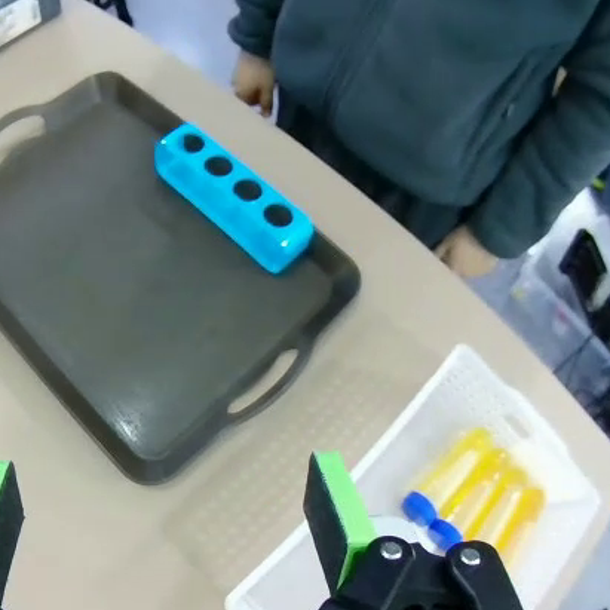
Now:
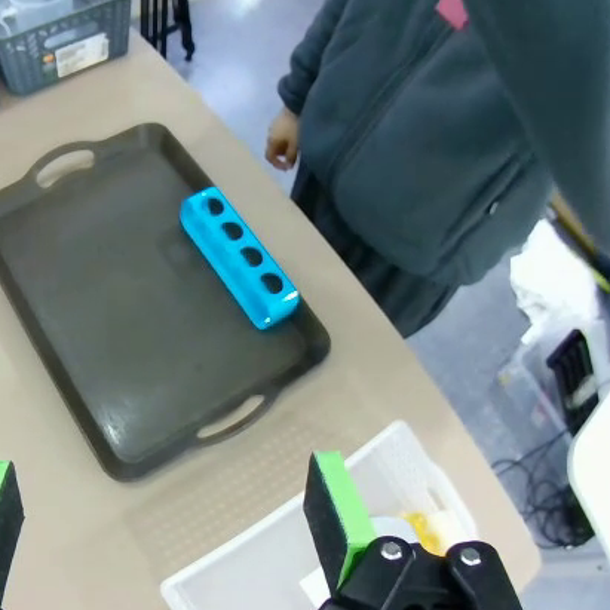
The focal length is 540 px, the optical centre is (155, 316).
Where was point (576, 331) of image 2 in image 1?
[582, 231]
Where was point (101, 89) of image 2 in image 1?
[40, 53]
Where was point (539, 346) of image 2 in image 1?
[547, 254]
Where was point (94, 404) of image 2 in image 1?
[99, 400]
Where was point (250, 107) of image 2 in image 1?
[201, 69]
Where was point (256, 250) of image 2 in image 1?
[251, 181]
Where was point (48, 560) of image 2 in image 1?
[82, 595]
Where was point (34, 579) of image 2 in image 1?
out of view
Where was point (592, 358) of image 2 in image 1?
[603, 255]
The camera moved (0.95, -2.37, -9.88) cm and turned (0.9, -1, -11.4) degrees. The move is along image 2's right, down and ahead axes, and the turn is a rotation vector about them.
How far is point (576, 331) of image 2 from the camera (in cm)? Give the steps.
Match in image 1: (582, 231)
Lens distortion: too large to triangulate
Estimated depth ≈ 130.8 cm
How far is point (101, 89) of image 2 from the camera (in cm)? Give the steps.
Match in image 1: (40, 53)
Lens distortion: too large to triangulate
Estimated depth ≈ 75.7 cm
